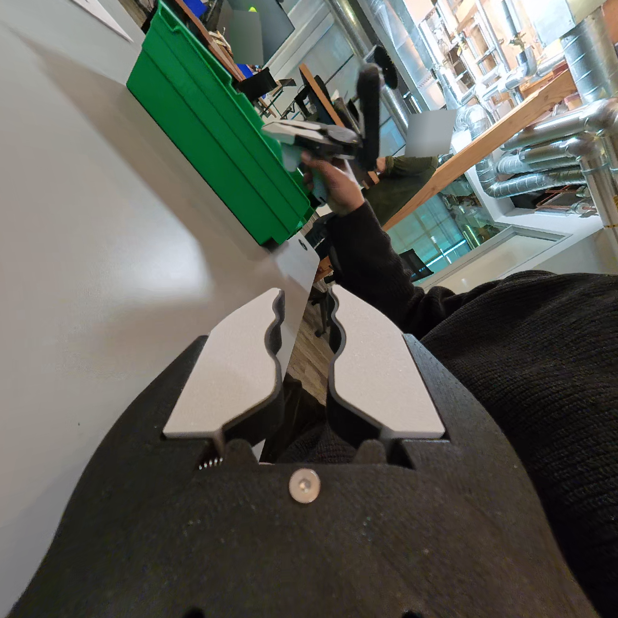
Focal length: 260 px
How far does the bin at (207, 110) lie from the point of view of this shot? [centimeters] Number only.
33.4
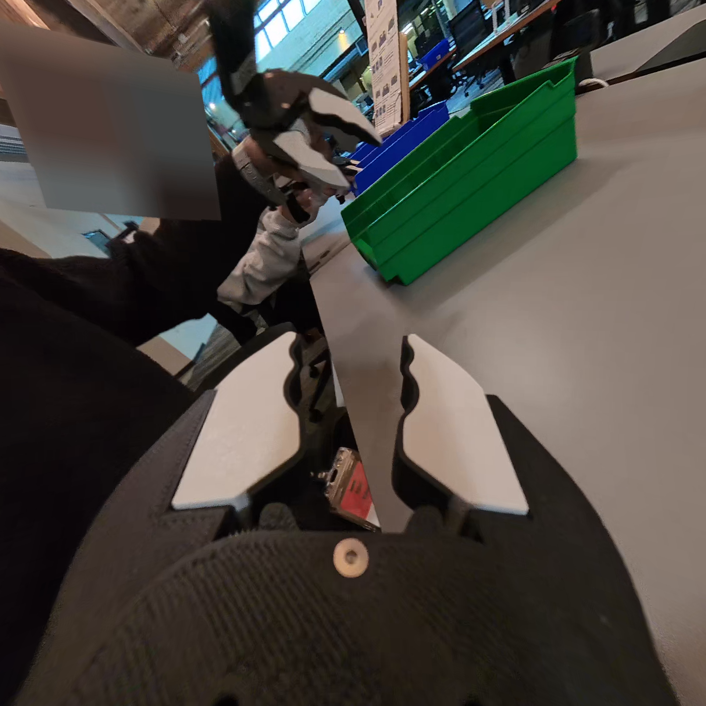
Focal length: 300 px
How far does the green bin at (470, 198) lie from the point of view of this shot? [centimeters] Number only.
36.9
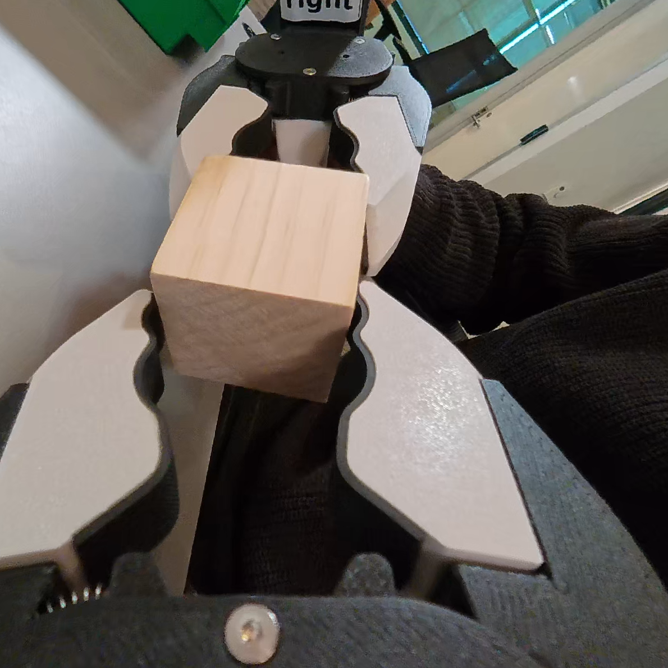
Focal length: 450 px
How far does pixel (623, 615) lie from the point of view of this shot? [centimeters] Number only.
6.2
